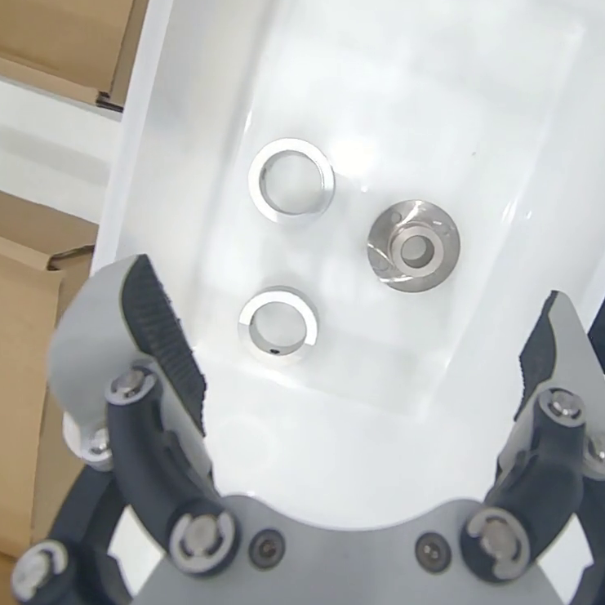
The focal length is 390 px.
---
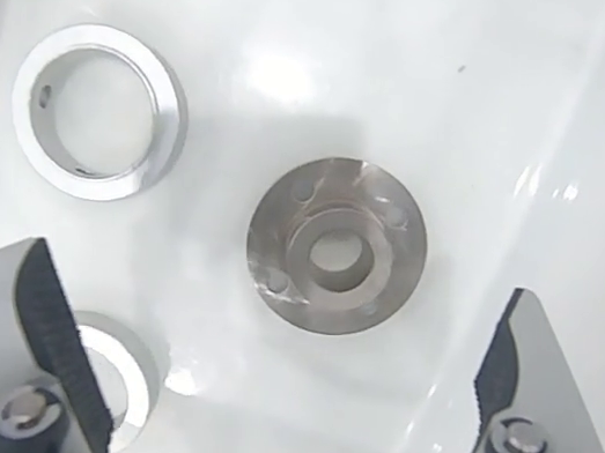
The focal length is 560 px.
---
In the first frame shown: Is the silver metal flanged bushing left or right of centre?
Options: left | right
right
